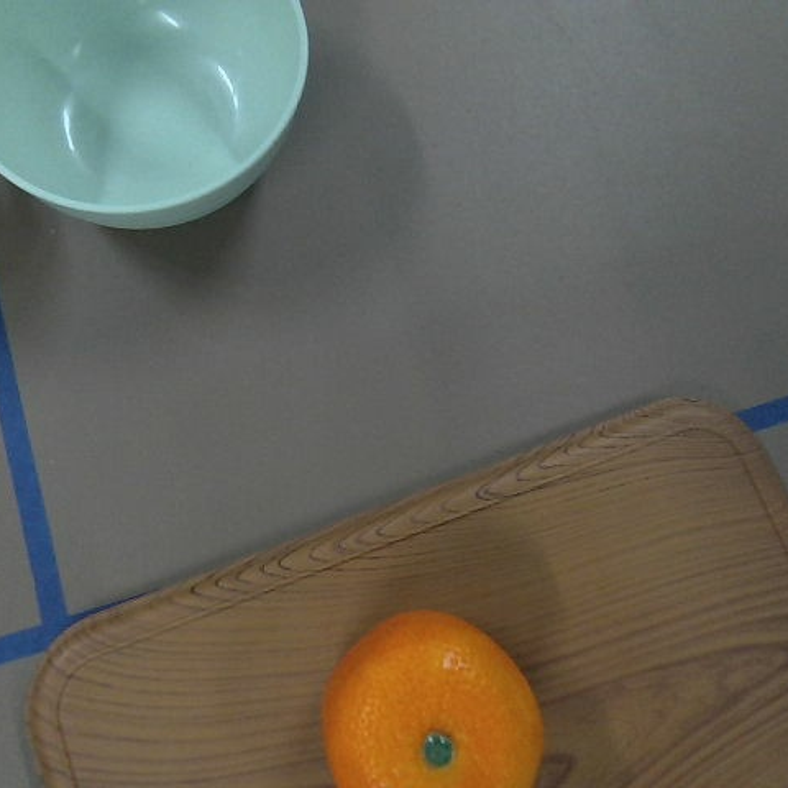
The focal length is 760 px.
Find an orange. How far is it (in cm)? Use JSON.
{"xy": [429, 706], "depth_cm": 22.9}
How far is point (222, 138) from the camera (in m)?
0.33
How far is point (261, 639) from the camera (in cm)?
28.0
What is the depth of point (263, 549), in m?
0.30
